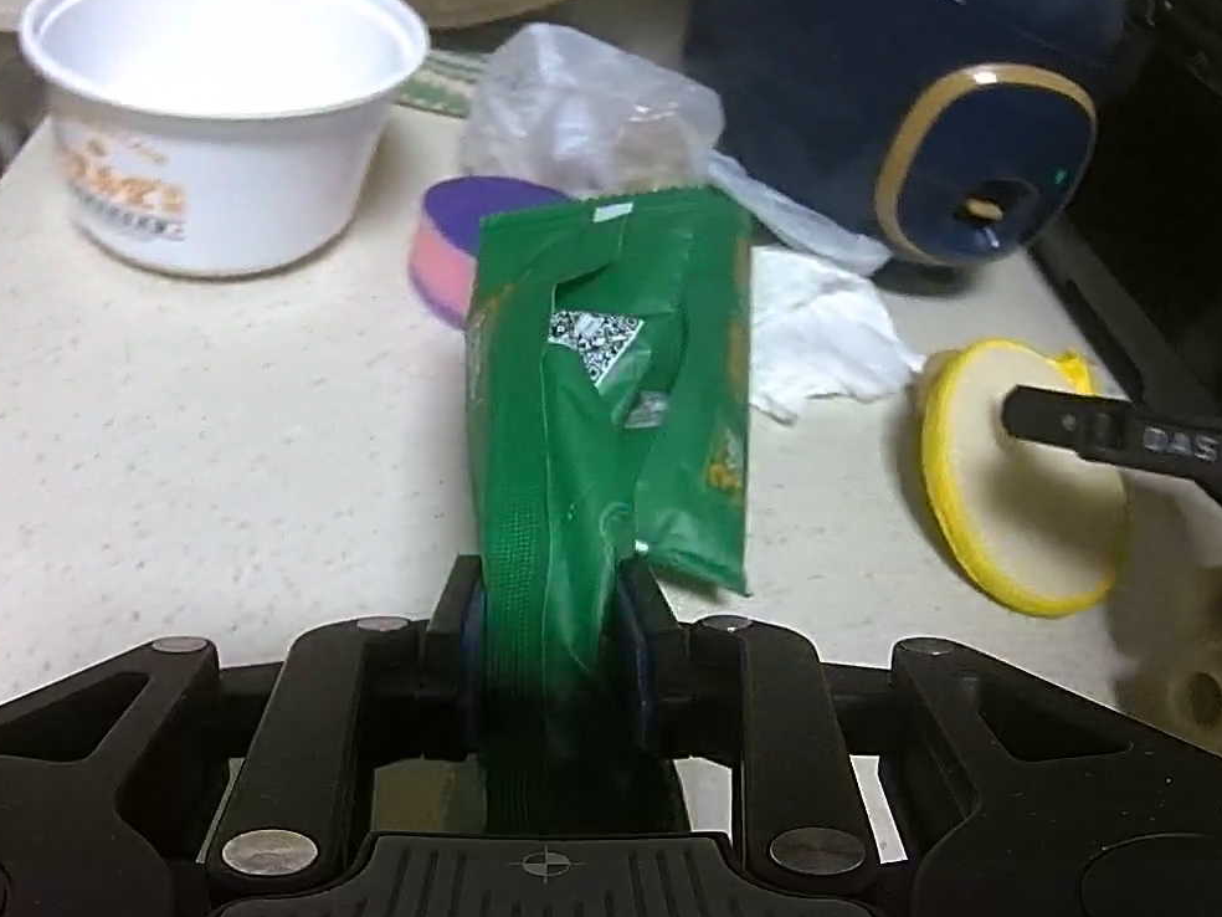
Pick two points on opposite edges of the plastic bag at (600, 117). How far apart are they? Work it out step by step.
True span ≈ 10.1 cm
Opposite edges: (476, 91), (715, 142)
Span in pixels = √((715 - 476)² + (142 - 91)²) = 244 px
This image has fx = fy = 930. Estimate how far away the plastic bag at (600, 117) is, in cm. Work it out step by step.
Distance from the camera = focal length × true span / span in pixels = 930 × 10.1 / 244 = 38.5 cm
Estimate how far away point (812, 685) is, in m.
0.085
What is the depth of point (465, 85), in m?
0.457
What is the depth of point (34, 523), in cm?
22.4
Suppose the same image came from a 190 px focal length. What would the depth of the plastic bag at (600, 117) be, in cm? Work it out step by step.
Distance from the camera = focal length × true span / span in pixels = 190 × 10.1 / 244 = 7.9 cm
